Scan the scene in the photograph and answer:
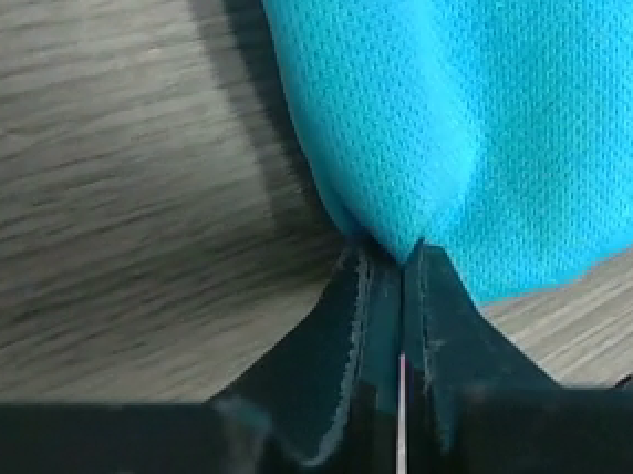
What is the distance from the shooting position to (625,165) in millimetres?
157

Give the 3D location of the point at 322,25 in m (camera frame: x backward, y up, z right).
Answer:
(-0.124, 0.030, 0.001)

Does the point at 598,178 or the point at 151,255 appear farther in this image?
the point at 598,178

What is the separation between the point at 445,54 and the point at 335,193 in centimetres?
2.9

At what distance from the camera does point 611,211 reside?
0.522 feet

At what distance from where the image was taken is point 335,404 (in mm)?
81

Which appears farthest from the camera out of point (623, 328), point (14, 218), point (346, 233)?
point (623, 328)

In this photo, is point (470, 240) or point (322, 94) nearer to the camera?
point (322, 94)

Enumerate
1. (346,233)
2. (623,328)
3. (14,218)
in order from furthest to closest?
1. (623,328)
2. (346,233)
3. (14,218)

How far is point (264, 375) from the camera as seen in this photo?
9.0 centimetres

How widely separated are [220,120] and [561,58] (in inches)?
2.44

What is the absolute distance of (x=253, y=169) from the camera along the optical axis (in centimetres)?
13.5

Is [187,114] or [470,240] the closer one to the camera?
[187,114]

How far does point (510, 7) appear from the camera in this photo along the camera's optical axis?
0.14m

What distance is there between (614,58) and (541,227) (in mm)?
34

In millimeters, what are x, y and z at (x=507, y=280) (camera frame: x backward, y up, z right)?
(-157, -8, 35)

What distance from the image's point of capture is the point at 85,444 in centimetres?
3.5

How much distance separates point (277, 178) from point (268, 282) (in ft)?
0.06

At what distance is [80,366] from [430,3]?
7.5 cm

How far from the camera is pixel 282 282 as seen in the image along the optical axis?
0.15 m

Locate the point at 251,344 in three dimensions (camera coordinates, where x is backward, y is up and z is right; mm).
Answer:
(-146, -17, -10)

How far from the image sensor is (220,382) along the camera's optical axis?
0.477 feet
